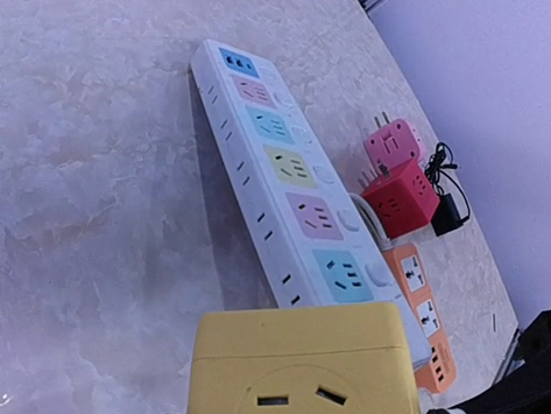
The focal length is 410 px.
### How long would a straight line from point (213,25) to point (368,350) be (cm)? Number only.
38.7

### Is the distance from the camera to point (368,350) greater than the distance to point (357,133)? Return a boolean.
false

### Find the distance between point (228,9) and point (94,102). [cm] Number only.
21.9

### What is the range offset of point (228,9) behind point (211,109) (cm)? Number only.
11.4

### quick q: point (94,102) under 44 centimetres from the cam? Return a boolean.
true

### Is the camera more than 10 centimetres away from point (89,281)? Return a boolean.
true

